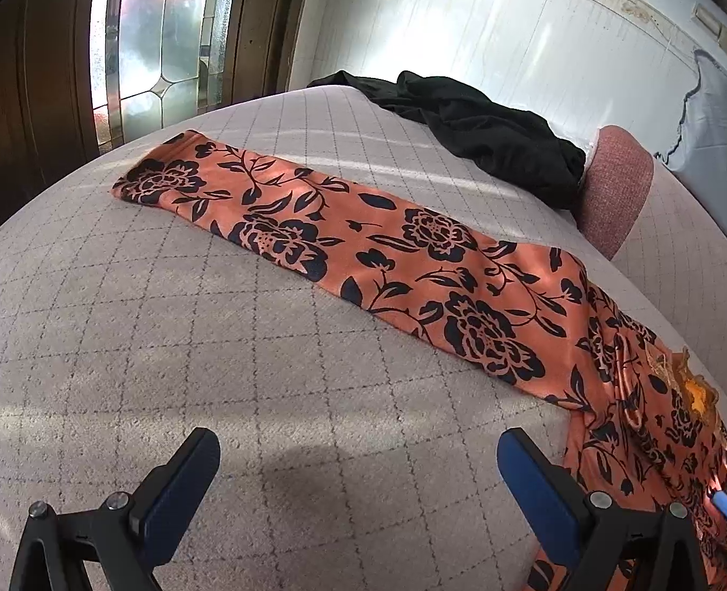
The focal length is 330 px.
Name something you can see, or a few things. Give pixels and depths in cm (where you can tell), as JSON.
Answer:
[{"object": "pink cushion", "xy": [613, 182], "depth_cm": 41.5}, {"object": "quilted grey bed cover", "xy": [143, 343], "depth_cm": 14.4}, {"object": "leaded glass window", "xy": [155, 39]}, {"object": "black garment", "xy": [491, 124], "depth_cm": 41.1}]

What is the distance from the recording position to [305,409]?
5.72 inches

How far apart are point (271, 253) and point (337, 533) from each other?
161 millimetres

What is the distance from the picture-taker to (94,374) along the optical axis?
12.3 centimetres

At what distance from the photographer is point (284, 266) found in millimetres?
208

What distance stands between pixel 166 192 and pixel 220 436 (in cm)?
19.2

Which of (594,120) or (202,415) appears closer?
(202,415)

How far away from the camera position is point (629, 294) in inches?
14.52

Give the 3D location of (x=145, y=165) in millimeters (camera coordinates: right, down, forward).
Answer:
(-191, -123, 230)

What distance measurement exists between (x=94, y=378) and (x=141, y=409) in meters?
0.04

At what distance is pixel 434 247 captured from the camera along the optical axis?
0.26 m

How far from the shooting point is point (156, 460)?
4.22 inches

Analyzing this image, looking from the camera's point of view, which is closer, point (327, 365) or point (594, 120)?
point (327, 365)

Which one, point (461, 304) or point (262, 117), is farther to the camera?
point (262, 117)

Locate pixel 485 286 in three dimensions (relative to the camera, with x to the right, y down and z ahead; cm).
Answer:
(9.3, -0.9, 24.0)

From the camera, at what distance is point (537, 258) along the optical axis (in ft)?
0.88

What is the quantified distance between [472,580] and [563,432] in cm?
12.0

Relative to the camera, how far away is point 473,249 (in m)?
0.26
